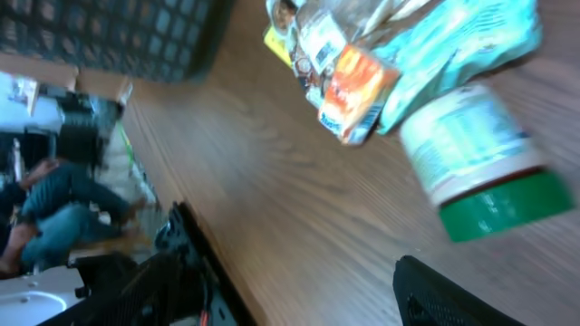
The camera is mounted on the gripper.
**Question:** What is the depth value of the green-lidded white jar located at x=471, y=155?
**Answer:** 162 millimeters

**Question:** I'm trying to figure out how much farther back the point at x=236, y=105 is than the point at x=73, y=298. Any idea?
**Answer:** 152 millimeters

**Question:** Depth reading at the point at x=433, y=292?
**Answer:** 70 millimeters

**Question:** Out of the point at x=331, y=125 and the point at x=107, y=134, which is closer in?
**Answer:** the point at x=331, y=125

